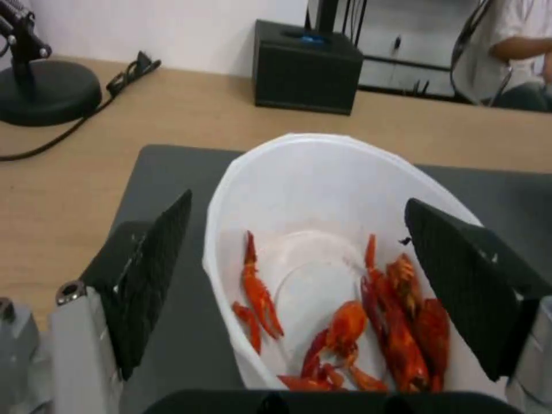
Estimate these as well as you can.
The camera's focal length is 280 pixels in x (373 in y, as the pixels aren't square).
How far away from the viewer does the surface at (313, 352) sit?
about 22.8 cm
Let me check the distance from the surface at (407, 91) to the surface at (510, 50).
about 142.4 cm
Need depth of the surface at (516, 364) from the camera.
about 8.0 cm
